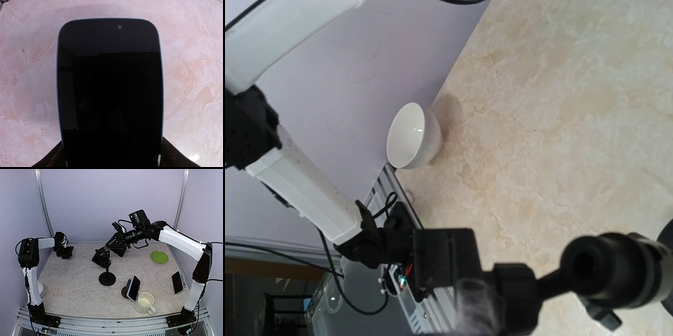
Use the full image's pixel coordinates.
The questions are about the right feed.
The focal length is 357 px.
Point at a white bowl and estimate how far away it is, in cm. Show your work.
Location: (412, 136)
Opposite edges: (400, 168), (428, 108)
Apparent span = √((428 − 400)² + (168 − 108)²) = 66 px
Physical span ≈ 11.2 cm
Distance = focal length × physical span ÷ apparent span = 357 × 11.2 ÷ 66 = 60.6 cm
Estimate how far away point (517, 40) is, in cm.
53.4
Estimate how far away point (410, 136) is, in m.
0.654
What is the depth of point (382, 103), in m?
0.701
